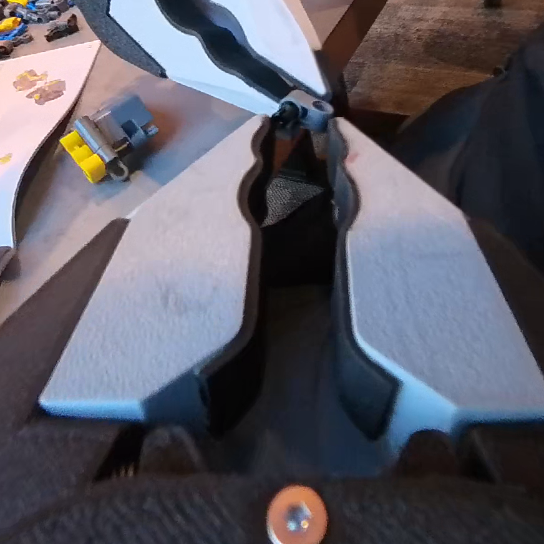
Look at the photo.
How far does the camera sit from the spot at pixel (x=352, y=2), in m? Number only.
0.285
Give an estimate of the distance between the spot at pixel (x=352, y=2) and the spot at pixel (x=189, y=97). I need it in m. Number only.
0.122
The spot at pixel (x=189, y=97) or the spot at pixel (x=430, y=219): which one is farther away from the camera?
spot at pixel (x=189, y=97)
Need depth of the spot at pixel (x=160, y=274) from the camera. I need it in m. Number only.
0.086
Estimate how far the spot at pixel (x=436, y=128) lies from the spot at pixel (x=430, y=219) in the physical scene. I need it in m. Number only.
0.162
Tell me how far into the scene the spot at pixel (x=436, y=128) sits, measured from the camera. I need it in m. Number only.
0.234
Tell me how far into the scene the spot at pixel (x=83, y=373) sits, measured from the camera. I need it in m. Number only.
0.074
